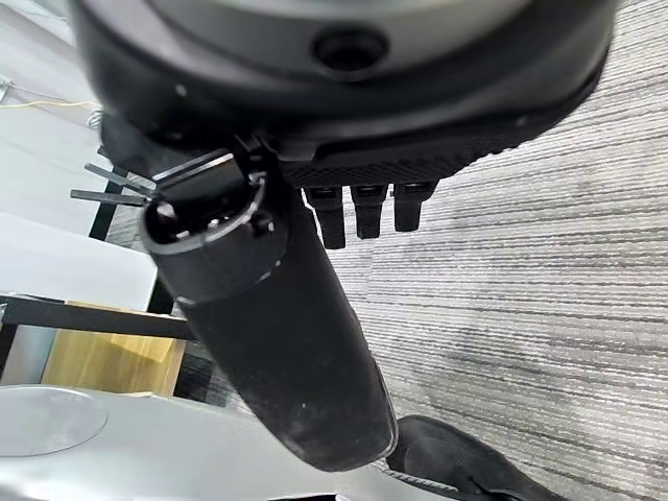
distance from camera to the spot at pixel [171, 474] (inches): 6
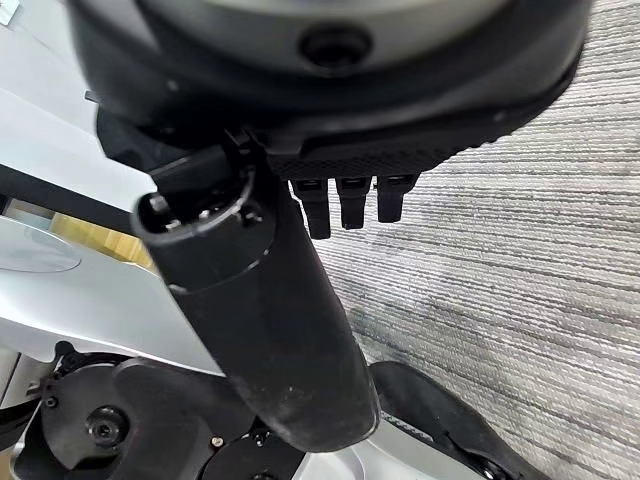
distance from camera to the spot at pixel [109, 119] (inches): 2
